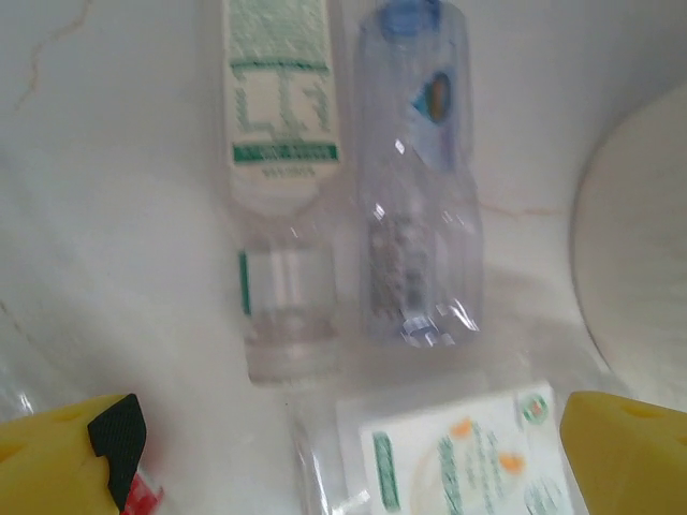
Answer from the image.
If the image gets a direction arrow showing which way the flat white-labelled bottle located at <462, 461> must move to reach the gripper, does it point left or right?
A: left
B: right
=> A
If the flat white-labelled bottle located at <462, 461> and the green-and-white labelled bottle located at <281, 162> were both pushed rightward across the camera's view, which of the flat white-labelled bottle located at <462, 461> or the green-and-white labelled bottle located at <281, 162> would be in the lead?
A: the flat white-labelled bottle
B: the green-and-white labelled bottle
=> A
